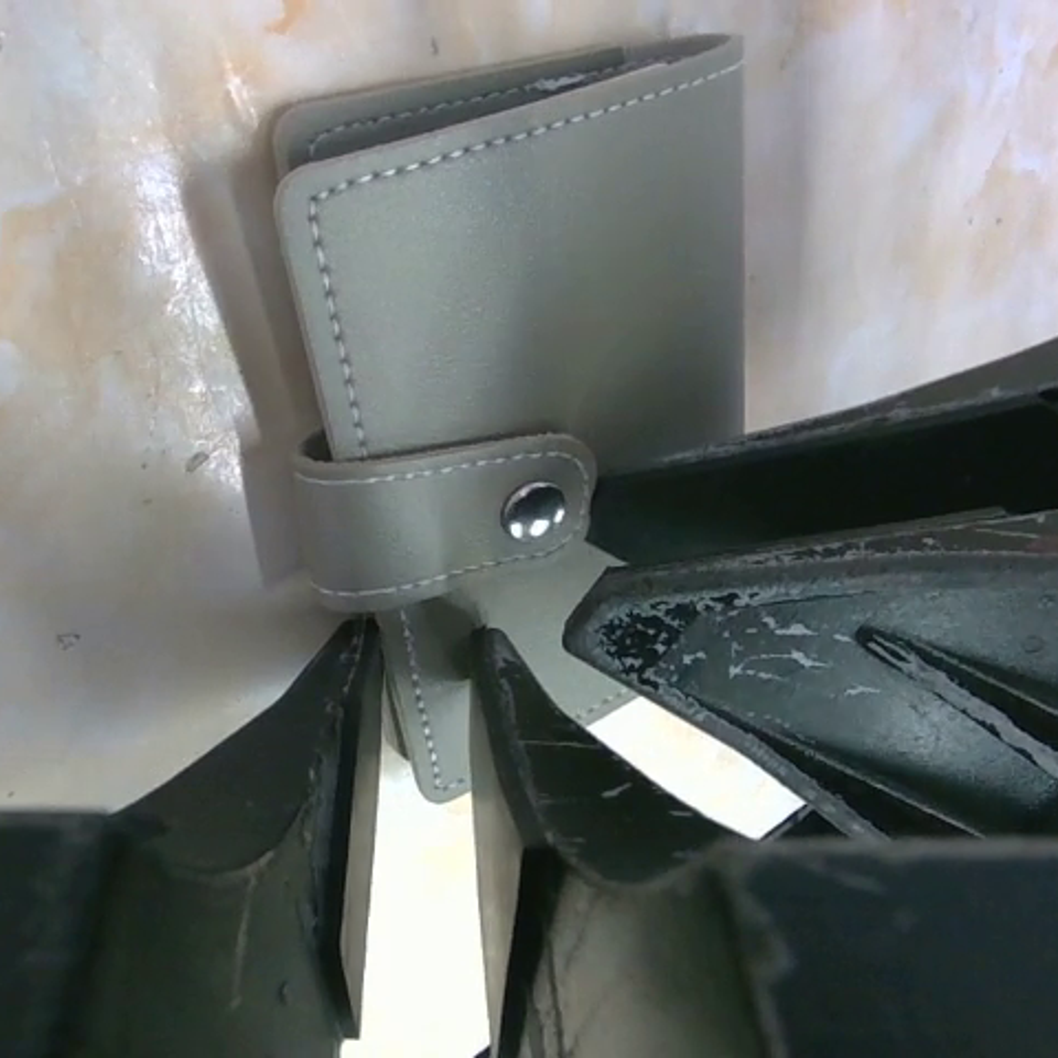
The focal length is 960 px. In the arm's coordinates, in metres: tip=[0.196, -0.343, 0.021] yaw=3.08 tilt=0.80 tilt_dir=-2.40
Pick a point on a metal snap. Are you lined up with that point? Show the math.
Metal snap: at (541, 512)
Spot straight below the gripper: (419, 652)
Offset right in the image: about 0.013 m
Offset up in the image: about 0.024 m
Image right, in the arm's axes = (cos(yaw), sin(yaw)) = (cos(3.08), sin(3.08)) = (-0.998, 0.062)
Image up, in the arm's axes = (-sin(yaw), cos(yaw)) = (-0.062, -0.998)
Move = offset right * image right + offset up * image up = 0.013 * (-0.998, 0.062) + 0.024 * (-0.062, -0.998) = (-0.014, -0.023) m
Goal = tip + move = (0.196, -0.343) + (-0.014, -0.023) = (0.182, -0.366) m
Length of the move = sqrt((-0.014)^2 + (-0.023)^2) = 0.027 m
Lined up (within 0.02 m)? 0.027 >= 0.02, so no
